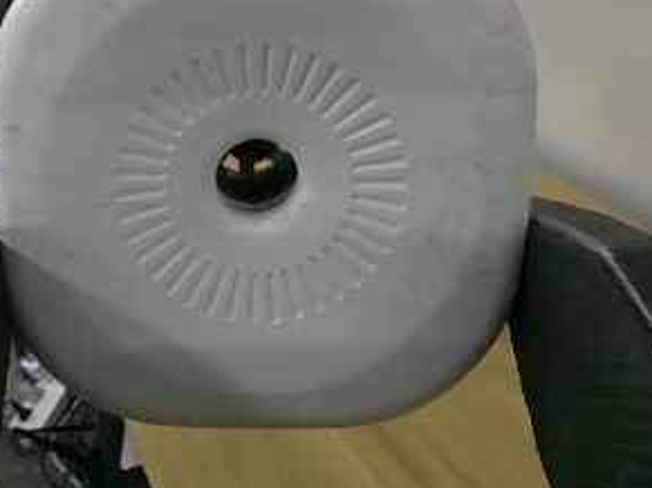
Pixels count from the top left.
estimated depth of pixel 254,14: 8.2 centimetres
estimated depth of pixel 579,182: 53.4 centimetres
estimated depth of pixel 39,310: 9.1 centimetres
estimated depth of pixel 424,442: 42.5 centimetres
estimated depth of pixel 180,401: 9.6 centimetres
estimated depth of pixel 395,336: 9.4 centimetres
